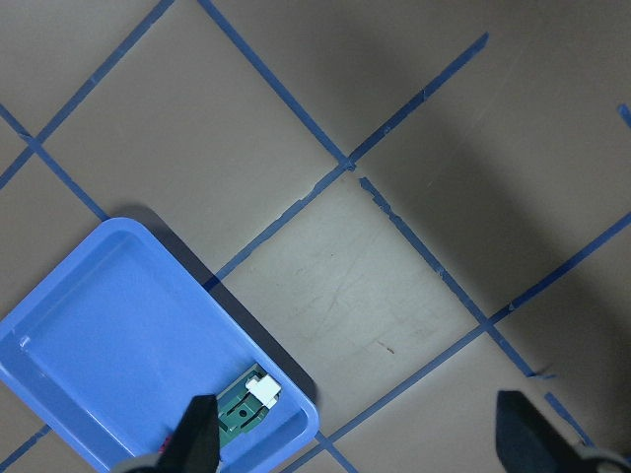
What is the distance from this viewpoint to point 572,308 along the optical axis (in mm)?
501

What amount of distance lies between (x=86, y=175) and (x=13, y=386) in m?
0.260

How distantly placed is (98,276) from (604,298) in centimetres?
56.3

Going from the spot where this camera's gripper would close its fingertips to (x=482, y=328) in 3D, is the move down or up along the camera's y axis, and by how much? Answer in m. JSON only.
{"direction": "down", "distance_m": 0.046}

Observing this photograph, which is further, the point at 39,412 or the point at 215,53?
the point at 39,412

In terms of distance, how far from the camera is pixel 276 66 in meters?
0.460

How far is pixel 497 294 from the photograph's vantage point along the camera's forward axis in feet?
1.644

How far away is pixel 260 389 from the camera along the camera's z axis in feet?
1.629

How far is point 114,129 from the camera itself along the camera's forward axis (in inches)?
18.98

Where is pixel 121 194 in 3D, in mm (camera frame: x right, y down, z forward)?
(-216, -45, 498)

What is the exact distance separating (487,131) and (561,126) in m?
0.074

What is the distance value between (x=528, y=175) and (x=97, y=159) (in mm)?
457

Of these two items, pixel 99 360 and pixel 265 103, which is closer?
pixel 265 103

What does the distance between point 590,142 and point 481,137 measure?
109mm

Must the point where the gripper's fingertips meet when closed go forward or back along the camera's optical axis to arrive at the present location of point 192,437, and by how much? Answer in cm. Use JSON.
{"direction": "back", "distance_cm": 4.1}

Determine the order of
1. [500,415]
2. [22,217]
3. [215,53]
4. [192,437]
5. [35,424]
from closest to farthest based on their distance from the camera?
1. [192,437]
2. [500,415]
3. [215,53]
4. [22,217]
5. [35,424]

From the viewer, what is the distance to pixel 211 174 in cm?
48.8

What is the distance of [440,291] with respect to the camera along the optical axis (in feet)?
1.652

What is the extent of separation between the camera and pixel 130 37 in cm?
46.1

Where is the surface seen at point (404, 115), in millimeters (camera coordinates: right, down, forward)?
(86, -122, 465)

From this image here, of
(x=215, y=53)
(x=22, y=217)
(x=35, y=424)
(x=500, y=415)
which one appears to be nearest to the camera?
(x=500, y=415)

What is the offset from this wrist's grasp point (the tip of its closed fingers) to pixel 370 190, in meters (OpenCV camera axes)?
(0.041, -0.106, 0.323)

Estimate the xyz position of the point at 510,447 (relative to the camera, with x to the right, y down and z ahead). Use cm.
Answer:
(5.6, 6.3, 13.4)

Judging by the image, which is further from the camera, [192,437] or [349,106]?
[349,106]

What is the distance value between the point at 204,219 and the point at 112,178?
0.108 metres

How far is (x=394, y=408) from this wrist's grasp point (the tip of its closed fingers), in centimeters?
41.2

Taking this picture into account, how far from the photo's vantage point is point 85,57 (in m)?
0.467
